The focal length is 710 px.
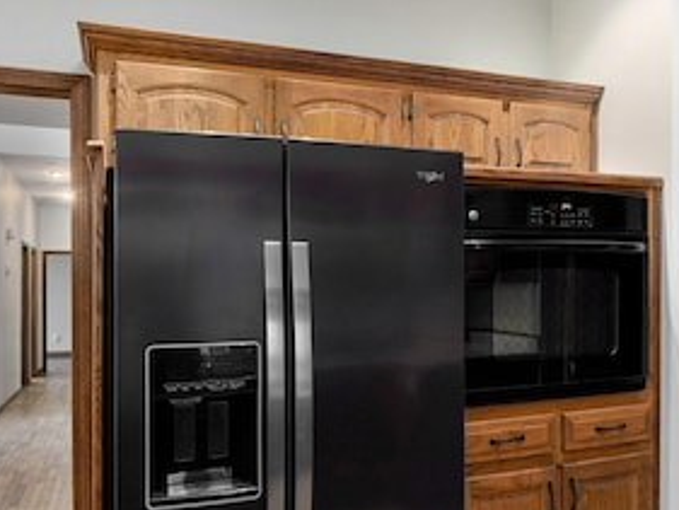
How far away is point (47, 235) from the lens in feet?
41.7

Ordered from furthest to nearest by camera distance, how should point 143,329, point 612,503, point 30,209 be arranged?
point 30,209
point 612,503
point 143,329

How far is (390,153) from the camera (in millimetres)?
2027

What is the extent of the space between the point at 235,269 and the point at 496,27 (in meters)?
2.02

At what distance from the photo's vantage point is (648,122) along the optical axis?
2713 millimetres

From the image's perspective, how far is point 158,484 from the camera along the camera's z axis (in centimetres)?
183

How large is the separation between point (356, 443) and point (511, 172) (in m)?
1.06

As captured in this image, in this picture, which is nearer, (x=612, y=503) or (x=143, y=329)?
(x=143, y=329)

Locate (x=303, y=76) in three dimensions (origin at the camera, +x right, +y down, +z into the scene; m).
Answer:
(-0.12, -0.64, 2.61)

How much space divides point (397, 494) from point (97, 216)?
1231 millimetres

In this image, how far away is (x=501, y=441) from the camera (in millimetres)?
2298

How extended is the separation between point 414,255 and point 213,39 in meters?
1.04

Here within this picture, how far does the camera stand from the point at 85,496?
2.56 meters

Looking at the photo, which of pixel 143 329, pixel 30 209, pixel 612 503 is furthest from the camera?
pixel 30 209

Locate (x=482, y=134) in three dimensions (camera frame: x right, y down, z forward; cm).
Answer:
(59, -49, 283)

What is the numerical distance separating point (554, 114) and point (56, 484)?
14.4 feet

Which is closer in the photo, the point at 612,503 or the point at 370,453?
the point at 370,453

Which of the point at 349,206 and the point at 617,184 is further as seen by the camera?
the point at 617,184

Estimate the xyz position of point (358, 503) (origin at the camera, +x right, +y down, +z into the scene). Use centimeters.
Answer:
(6, 70, 195)

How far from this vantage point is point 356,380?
6.43 feet

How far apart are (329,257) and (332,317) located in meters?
0.17

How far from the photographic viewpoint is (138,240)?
181 cm

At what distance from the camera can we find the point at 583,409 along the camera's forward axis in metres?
2.42
